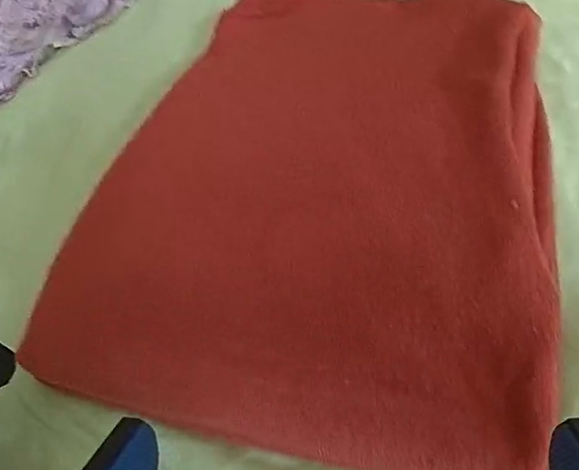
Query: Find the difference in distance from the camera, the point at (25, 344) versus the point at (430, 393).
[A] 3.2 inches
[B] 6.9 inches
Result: [A]
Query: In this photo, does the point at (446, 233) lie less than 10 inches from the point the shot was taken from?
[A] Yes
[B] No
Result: [A]
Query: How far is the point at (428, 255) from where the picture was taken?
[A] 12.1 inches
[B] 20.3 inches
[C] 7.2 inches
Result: [C]
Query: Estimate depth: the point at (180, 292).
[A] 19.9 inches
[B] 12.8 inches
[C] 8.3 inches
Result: [C]
